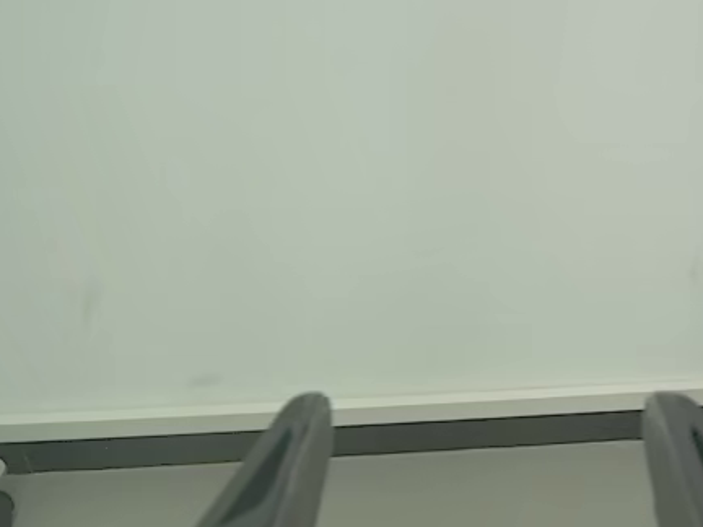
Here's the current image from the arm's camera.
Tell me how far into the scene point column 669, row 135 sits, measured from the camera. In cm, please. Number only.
65.5
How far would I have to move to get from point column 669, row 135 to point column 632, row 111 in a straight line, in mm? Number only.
41
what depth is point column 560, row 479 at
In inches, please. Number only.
29.4
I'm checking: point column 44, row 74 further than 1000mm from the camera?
No
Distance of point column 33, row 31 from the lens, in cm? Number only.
64.7
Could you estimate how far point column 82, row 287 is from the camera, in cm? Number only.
73.3
